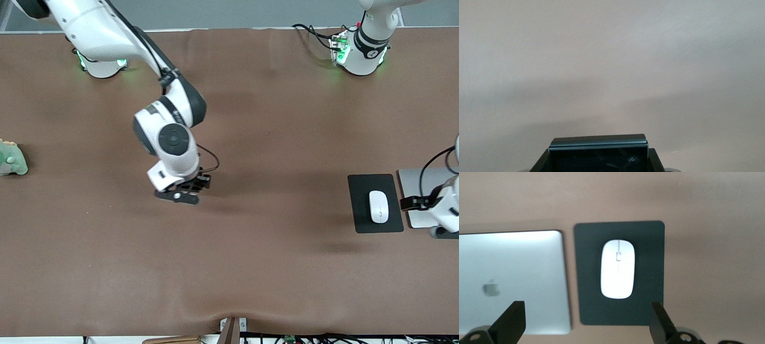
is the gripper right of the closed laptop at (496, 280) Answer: yes
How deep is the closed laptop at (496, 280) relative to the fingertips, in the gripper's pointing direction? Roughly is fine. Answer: approx. 9 in
